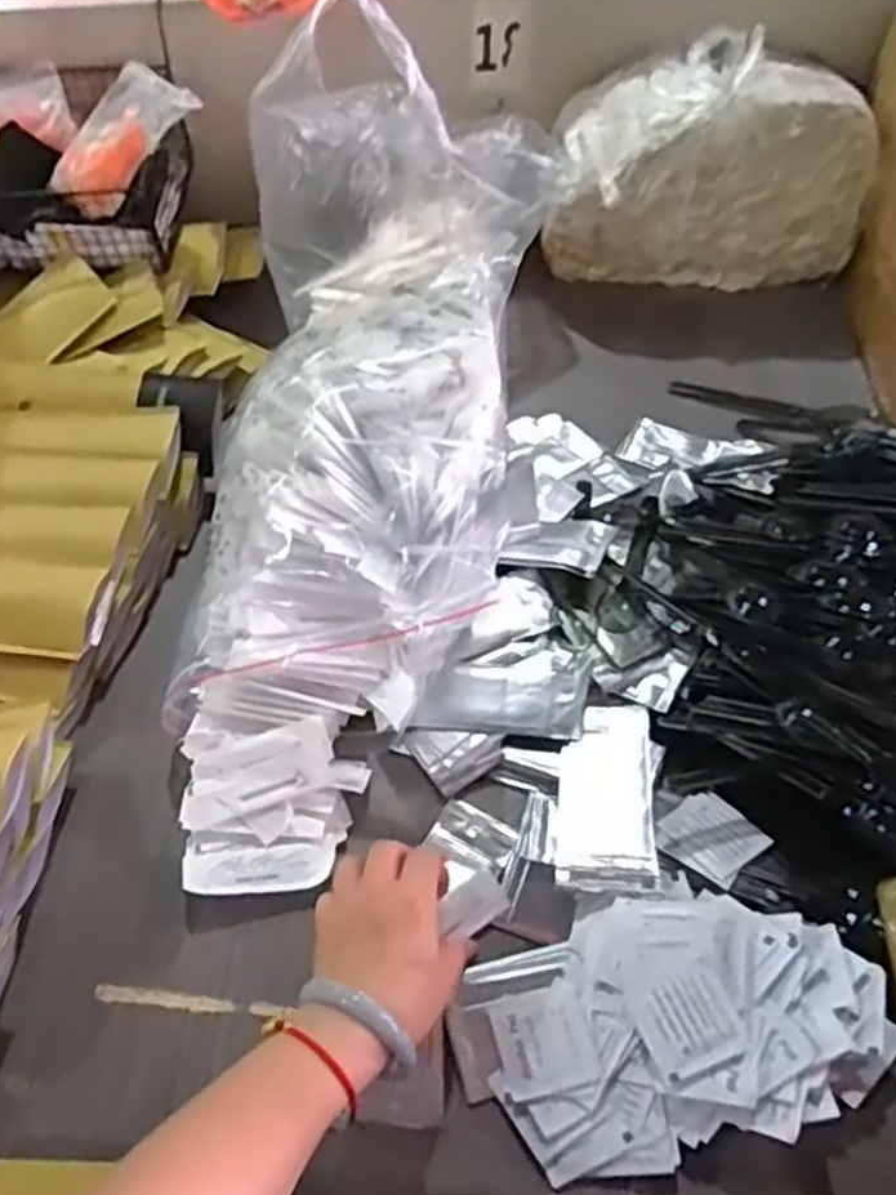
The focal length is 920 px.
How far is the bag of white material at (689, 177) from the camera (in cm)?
79.0
